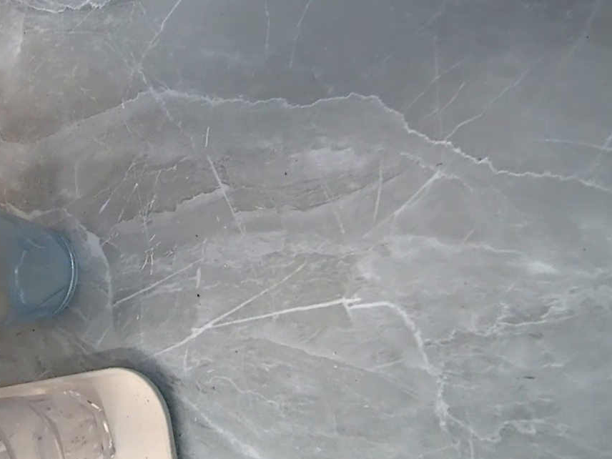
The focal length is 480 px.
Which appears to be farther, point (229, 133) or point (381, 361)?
point (229, 133)

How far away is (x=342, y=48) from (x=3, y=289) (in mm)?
232

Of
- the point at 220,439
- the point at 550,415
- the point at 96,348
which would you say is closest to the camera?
the point at 550,415

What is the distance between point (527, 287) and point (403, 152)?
3.22 inches

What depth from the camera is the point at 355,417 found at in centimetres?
26.7

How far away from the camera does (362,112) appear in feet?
0.928

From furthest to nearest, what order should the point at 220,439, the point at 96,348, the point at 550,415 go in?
the point at 96,348
the point at 220,439
the point at 550,415

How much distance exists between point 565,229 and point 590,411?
0.074m

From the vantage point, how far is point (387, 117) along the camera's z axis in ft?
0.919

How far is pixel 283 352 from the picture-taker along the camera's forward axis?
27.7cm

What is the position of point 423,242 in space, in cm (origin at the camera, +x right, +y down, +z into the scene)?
(5.5, 0.5, 27.0)

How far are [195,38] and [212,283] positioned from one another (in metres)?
0.151

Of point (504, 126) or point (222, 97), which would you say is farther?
point (222, 97)

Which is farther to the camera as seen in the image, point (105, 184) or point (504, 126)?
point (105, 184)

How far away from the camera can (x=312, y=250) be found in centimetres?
28.0

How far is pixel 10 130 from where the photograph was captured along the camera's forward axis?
33.6cm

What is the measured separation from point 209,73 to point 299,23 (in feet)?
0.202

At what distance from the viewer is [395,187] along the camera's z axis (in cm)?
27.5

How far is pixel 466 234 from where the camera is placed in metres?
0.267

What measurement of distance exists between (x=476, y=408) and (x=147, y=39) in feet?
0.920

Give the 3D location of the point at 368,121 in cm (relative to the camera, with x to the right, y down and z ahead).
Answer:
(3.0, -5.6, 28.2)

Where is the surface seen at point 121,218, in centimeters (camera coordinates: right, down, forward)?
(-12.5, -0.7, 30.7)

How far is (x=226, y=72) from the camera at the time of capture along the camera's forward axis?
0.303 meters
